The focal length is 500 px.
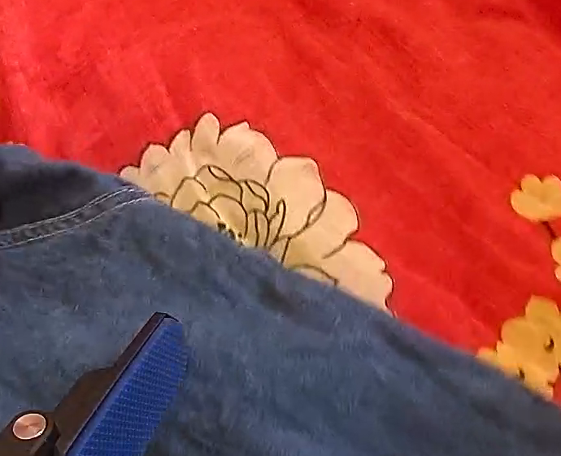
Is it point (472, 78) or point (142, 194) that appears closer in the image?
point (142, 194)

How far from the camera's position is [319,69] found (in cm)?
20.3

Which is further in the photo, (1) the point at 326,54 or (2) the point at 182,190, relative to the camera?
(1) the point at 326,54

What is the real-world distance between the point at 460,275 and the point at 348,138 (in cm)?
6.7

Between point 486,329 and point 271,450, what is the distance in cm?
8.0

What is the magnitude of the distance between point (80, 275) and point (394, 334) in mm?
90

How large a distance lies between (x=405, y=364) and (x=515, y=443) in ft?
0.142

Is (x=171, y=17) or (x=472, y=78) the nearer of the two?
(x=472, y=78)

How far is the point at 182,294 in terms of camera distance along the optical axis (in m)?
0.133

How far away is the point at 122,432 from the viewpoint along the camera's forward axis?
0.285 ft

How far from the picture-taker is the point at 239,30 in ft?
0.712

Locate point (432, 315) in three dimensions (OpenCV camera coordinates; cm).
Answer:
(4.7, 2.9, 15.3)

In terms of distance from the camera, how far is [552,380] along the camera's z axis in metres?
0.136

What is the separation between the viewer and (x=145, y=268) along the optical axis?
137 mm

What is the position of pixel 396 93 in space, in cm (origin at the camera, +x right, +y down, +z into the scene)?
(4.6, -5.5, 19.5)

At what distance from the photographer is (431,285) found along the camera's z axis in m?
0.157

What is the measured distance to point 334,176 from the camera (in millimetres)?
180
